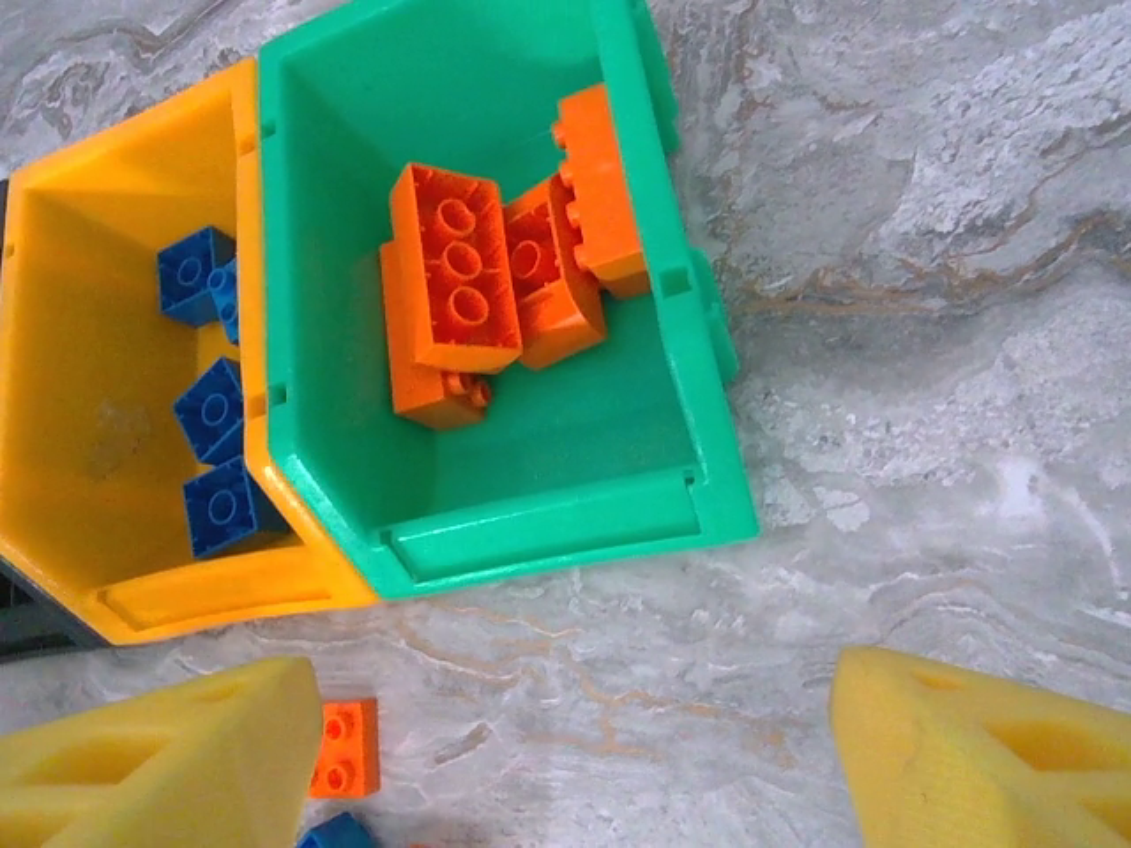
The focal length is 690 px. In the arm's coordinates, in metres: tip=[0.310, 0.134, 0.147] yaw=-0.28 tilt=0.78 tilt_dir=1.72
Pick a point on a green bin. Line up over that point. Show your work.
Green bin: at (529, 530)
Spot straight below the gripper: (738, 638)
Error right in the picture: about -0.050 m
Error up in the picture: about 0.032 m
Picture right, in the arm's axes = (cos(yaw), sin(yaw)) = (cos(-0.28), sin(-0.28)) = (0.961, -0.276)
Picture up, in the arm's axes = (-sin(yaw), cos(yaw)) = (0.276, 0.961)
Move = error right * picture right + error up * picture up = -0.050 * (0.961, -0.276) + 0.032 * (0.276, 0.961) = (-0.039, 0.045) m
New position = tip + move = (0.310, 0.134) + (-0.039, 0.045) = (0.271, 0.179) m
Distance to move = sqrt((-0.039)^2 + 0.045^2) = 0.060 m
Lined up before the move (within 0.02 m)? 0.060 >= 0.02, so no
